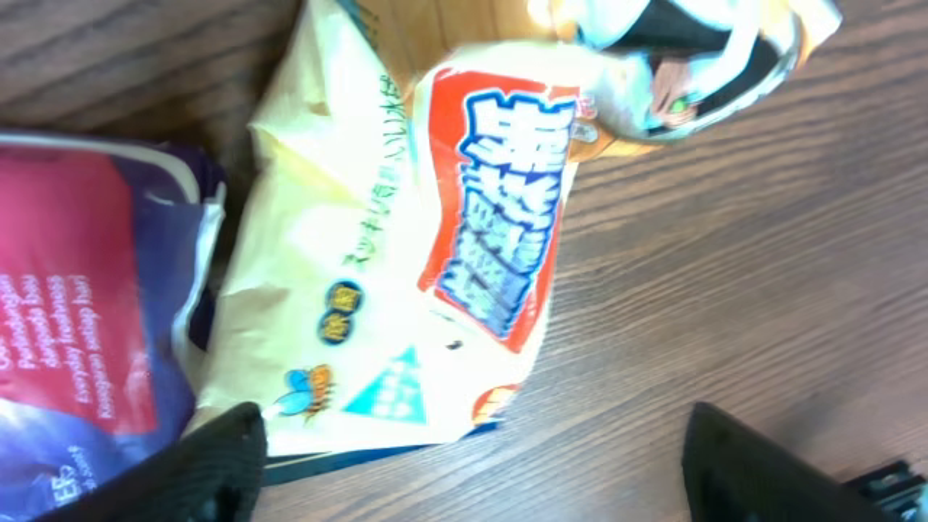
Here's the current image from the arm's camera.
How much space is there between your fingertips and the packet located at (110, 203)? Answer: 92 mm.
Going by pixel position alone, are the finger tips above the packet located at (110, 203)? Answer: No.
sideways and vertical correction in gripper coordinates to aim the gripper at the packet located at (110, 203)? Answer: 79 mm left, 38 mm up.
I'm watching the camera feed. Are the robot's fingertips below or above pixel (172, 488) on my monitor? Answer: Above.
